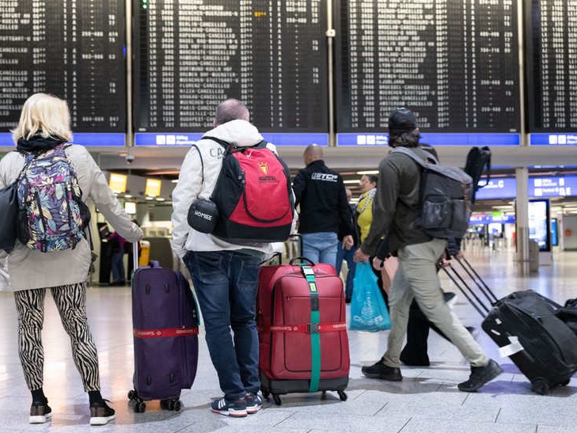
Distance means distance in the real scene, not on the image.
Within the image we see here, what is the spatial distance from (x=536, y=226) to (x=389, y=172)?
15.4 meters

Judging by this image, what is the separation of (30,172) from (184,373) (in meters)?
1.13

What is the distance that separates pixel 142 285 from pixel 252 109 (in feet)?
22.1

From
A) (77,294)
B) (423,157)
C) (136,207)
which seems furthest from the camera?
(136,207)

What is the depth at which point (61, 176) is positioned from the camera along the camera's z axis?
313cm

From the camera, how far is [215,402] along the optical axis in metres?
3.46

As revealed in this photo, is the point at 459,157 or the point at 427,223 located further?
the point at 459,157

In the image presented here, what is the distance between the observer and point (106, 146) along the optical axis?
9.74 meters

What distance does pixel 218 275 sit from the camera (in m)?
3.40

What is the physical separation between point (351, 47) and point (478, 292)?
12.3 ft

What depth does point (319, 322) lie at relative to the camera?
3.59 metres

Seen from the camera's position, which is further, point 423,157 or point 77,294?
point 423,157

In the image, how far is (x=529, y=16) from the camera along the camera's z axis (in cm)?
1031

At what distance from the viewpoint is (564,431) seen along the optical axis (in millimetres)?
3041

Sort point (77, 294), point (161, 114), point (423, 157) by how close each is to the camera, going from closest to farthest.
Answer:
point (77, 294)
point (423, 157)
point (161, 114)

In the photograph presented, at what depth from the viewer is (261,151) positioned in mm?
3442

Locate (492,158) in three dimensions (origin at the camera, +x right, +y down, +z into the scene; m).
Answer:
(3.31, -0.94, 12.37)

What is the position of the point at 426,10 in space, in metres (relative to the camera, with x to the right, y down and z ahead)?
(1.83, -2.73, 10.10)

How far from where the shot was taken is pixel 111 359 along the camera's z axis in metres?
5.05

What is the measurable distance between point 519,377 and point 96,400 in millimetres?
2415

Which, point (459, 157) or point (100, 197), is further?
point (459, 157)

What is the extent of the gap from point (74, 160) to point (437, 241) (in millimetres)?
1879

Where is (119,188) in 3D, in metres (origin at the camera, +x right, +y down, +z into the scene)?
(-2.96, -0.50, 13.24)
